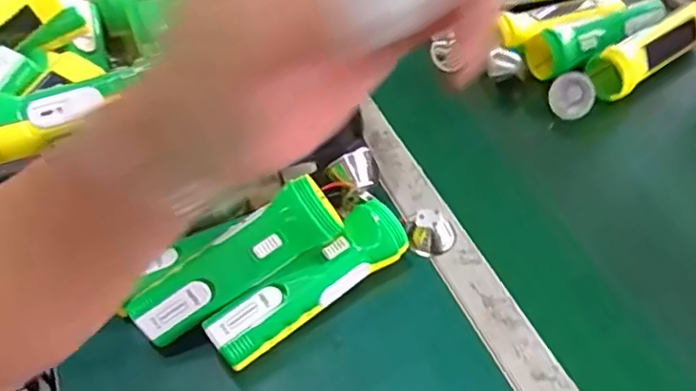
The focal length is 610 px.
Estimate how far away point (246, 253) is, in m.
0.43
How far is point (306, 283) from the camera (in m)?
0.44
